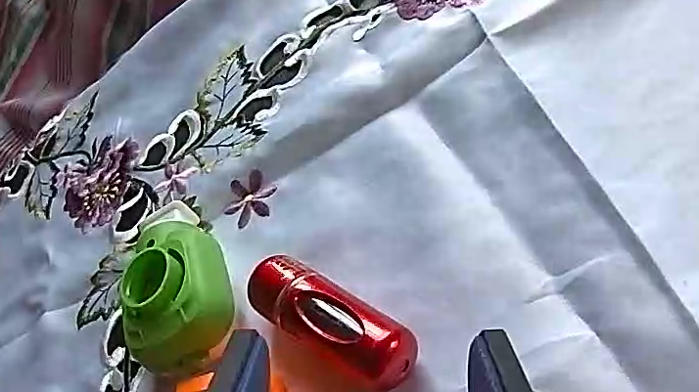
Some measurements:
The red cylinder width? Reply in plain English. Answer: That'd be about 2 cm.
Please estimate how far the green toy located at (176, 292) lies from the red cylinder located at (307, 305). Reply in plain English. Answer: About 5 cm apart.
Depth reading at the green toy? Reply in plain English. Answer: About 22 cm.
